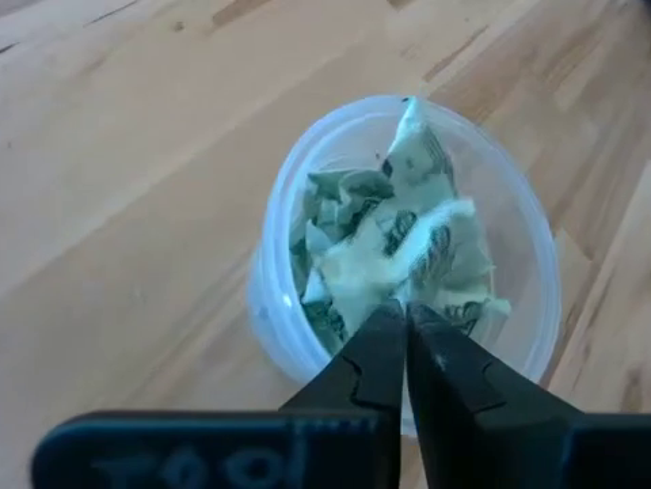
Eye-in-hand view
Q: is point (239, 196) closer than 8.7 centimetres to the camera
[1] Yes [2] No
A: [2] No
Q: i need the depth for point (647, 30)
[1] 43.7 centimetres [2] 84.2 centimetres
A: [1] 43.7 centimetres
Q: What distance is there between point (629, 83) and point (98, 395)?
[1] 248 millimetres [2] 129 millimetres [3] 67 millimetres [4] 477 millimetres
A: [4] 477 millimetres
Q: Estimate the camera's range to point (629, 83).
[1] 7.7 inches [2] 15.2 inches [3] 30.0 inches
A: [2] 15.2 inches
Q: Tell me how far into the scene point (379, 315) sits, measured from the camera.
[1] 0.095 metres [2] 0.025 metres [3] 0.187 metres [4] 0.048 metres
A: [1] 0.095 metres
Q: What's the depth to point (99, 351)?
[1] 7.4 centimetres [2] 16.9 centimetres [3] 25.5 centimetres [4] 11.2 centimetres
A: [2] 16.9 centimetres
